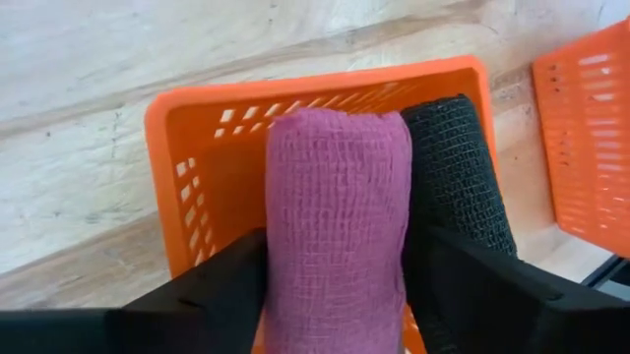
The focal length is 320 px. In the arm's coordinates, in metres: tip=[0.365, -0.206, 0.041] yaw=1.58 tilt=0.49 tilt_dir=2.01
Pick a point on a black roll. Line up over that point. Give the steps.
Black roll: at (455, 177)
Where the gripper would land: (347, 236)
Error right in the image ≈ 0.031 m
Error up in the image ≈ 0.021 m
Image right, in the arm's axes = (cos(yaw), sin(yaw)) = (cos(1.58), sin(1.58)) = (-0.009, 1.000)
Image up, in the arm's axes = (-sin(yaw), cos(yaw)) = (-1.000, -0.009)
Move = error right × image right + error up × image up = 0.031 × (-0.009, 1.000) + 0.021 × (-1.000, -0.009) = (-0.021, 0.031) m
New position = tip + move = (0.365, -0.206) + (-0.021, 0.031) = (0.344, -0.175) m
Distance to move = √((-0.021)² + 0.031²) = 0.037 m
Lined up already (within 0.02 m)? 0.037 ≥ 0.02, so no
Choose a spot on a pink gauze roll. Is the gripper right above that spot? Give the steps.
Pink gauze roll: at (335, 226)
Where the gripper would land: (347, 236)
Error right in the image ≈ -0.016 m
Error up in the image ≈ 0.011 m
Image right, in the arm's axes = (cos(yaw), sin(yaw)) = (cos(1.58), sin(1.58)) = (-0.009, 1.000)
Image up, in the arm's axes = (-sin(yaw), cos(yaw)) = (-1.000, -0.009)
Move = error right × image right + error up × image up = -0.016 × (-0.009, 1.000) + 0.011 × (-1.000, -0.009) = (-0.011, -0.016) m
New position = tip + move = (0.365, -0.206) + (-0.011, -0.016) = (0.354, -0.222) m
Distance to move = √((-0.011)² + (-0.016)²) = 0.019 m
Lined up (within 0.02 m)? 0.019 < 0.02, so yes
